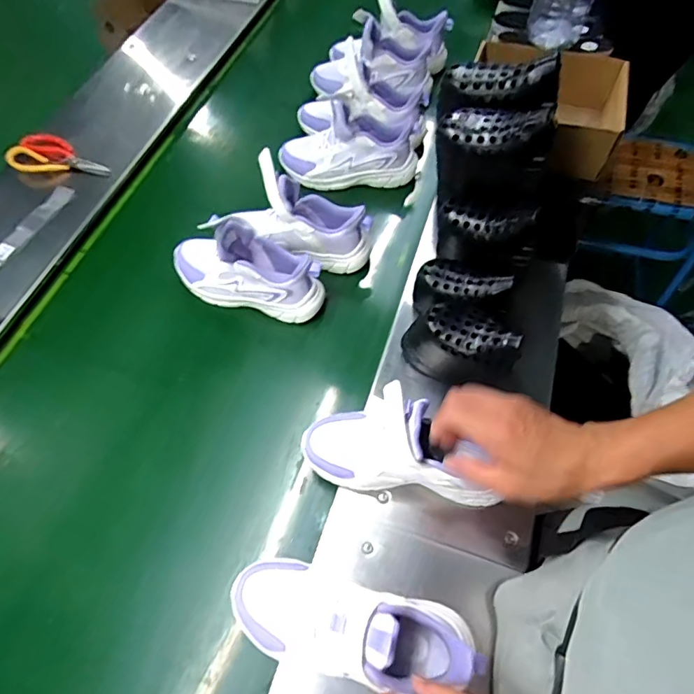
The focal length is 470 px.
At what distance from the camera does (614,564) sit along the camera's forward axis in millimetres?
312

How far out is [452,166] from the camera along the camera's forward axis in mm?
638

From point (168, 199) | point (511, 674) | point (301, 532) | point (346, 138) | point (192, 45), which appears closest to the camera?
point (511, 674)

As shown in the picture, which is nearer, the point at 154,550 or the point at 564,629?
the point at 564,629

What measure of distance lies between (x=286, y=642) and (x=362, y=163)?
0.728 metres

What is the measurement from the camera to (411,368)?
0.664m

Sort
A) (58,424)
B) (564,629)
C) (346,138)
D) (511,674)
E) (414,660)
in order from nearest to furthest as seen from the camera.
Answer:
(564,629)
(511,674)
(414,660)
(58,424)
(346,138)

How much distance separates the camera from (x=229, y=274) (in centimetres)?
71.1

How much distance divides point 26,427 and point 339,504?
44.1cm

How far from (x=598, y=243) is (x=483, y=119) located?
0.615 metres

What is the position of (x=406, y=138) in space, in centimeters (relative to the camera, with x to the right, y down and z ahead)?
(10.6, -36.7, 82.6)

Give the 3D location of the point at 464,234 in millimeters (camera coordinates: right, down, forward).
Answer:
(162, -154, 643)

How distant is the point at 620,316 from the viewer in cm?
107.2

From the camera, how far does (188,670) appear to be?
1.712 feet

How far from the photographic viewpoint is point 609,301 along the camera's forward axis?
1.122 metres

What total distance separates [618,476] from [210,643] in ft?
1.538

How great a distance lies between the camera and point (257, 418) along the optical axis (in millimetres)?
684

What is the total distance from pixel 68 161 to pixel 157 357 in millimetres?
461

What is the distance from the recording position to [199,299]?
2.493 feet

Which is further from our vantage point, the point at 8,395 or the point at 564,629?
the point at 8,395

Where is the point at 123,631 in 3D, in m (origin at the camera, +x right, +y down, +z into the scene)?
(-0.259, 0.330, 0.543)

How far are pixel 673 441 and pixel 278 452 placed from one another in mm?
468
